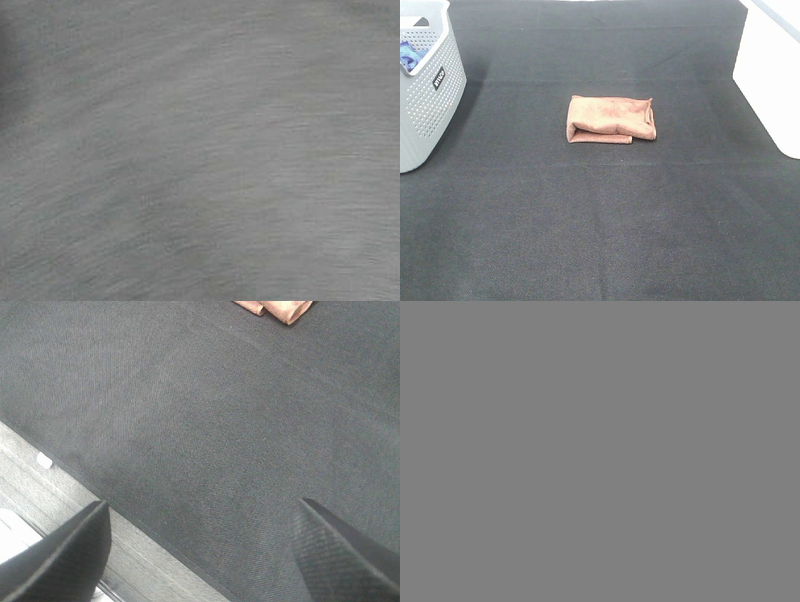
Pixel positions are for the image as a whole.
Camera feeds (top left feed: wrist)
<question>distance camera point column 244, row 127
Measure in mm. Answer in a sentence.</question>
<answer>Along the camera's viewing axis, point column 244, row 127 is 321 mm out.</answer>
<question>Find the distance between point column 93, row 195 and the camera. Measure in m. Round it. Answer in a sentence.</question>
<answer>The range from the camera to point column 93, row 195 is 0.31 m.</answer>
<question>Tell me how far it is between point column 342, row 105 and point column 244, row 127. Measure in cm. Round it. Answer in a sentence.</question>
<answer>Point column 244, row 127 lies at a distance from point column 342, row 105 of about 4 cm.</answer>
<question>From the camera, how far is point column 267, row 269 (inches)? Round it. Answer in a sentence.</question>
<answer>Point column 267, row 269 sits 11 in from the camera.</answer>
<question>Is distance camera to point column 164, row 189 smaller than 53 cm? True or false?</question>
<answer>true</answer>
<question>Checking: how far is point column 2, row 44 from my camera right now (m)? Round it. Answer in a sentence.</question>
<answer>Point column 2, row 44 is at a depth of 0.36 m.</answer>
